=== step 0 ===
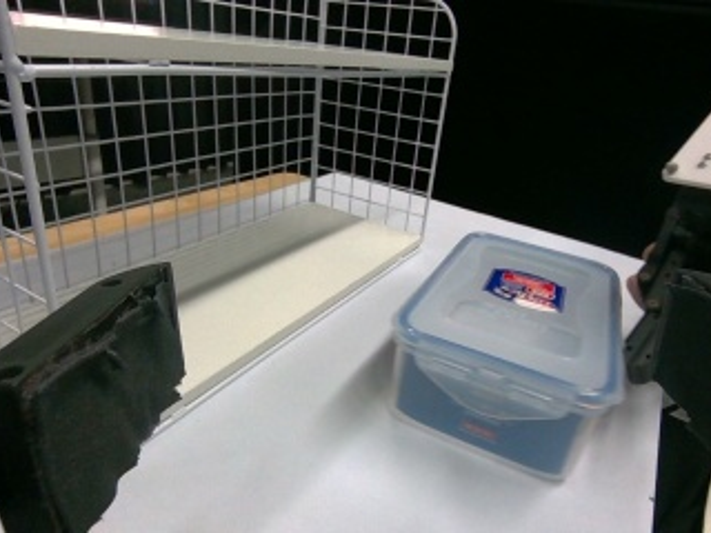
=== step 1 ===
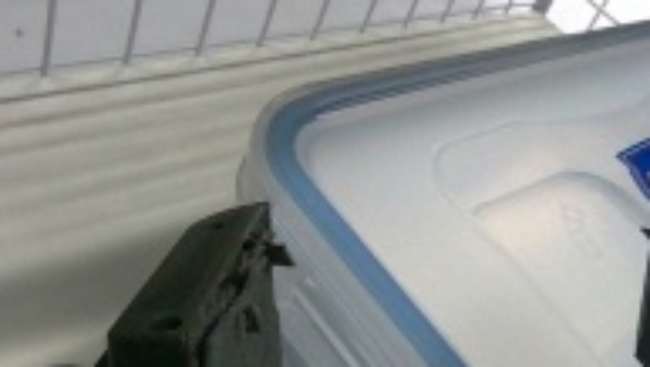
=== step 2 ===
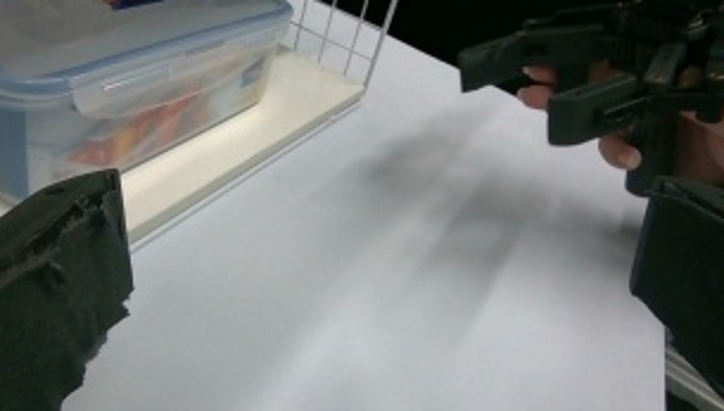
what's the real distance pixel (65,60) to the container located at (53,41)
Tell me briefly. Somewhere around 15 mm.
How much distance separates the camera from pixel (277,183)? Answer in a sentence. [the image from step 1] It's 121 mm away.
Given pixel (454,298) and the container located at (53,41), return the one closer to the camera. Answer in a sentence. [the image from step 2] The container located at (53,41) is in front.
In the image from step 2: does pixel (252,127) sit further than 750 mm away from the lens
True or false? False.
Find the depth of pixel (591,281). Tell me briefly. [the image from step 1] Estimated at 157 mm.
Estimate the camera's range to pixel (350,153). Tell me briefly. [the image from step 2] Roughly 361 mm from the viewpoint.
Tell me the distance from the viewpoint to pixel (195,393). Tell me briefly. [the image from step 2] About 193 mm from the camera.
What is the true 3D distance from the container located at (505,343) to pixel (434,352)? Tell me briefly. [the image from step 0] ~42 mm
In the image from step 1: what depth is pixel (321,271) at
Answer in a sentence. It's 113 mm away.
